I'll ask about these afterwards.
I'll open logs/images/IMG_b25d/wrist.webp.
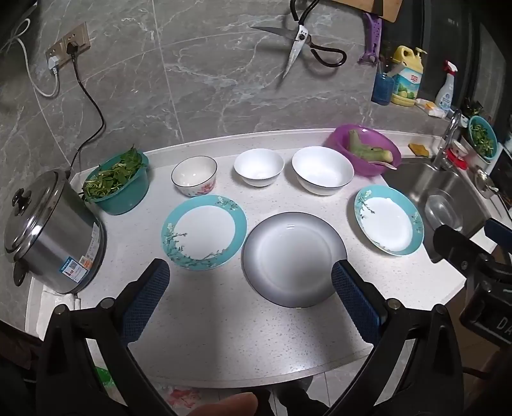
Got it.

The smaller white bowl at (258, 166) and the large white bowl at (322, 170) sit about 7.2 inches from each other.
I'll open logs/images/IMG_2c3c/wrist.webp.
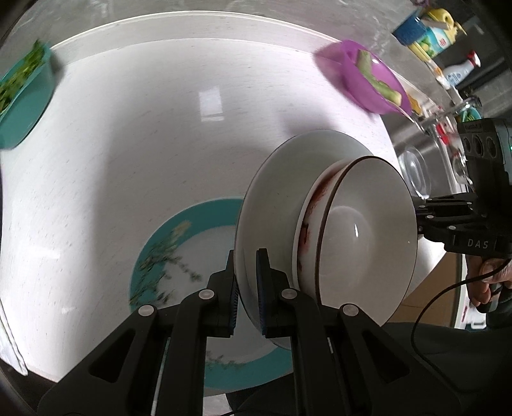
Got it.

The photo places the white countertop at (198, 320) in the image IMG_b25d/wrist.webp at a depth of 12.0 inches.
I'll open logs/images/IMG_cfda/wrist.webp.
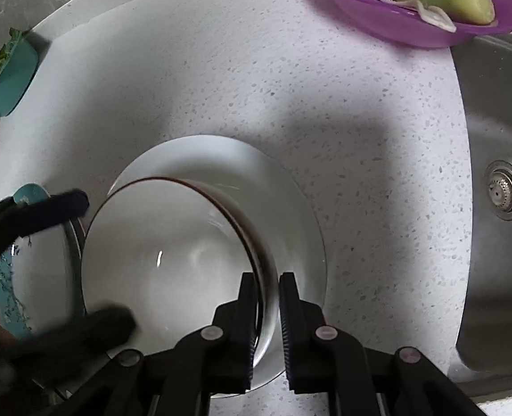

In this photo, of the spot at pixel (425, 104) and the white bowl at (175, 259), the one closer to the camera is the white bowl at (175, 259).
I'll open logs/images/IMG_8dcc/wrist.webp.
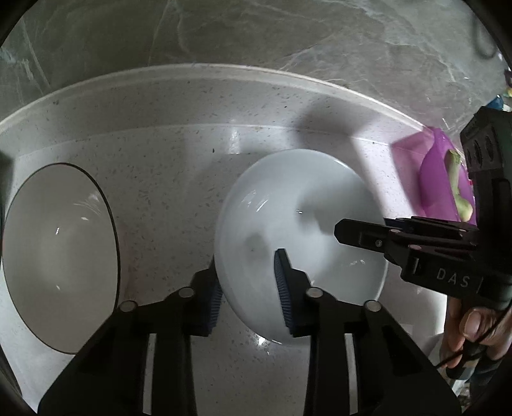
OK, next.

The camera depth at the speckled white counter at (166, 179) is 6.7 inches.
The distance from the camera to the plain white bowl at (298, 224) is 6.7 inches.
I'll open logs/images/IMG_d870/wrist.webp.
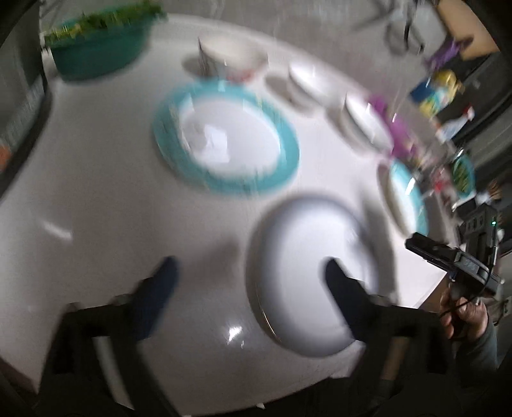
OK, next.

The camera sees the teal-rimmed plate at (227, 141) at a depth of 9.1 inches.
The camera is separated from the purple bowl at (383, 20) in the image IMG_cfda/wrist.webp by 6.1 inches.
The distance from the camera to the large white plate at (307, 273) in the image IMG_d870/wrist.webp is 8.2 inches.
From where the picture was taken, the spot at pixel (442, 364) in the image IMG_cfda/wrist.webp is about 5.7 inches away.
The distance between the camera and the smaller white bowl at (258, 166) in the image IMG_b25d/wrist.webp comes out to 20.8 inches.
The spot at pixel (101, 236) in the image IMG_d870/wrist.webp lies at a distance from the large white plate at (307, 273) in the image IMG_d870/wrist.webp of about 8.3 inches.
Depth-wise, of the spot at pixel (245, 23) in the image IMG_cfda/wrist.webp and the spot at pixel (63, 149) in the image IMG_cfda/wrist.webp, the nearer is the spot at pixel (245, 23) in the image IMG_cfda/wrist.webp.
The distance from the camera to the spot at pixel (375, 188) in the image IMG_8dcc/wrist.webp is 9.9 inches.
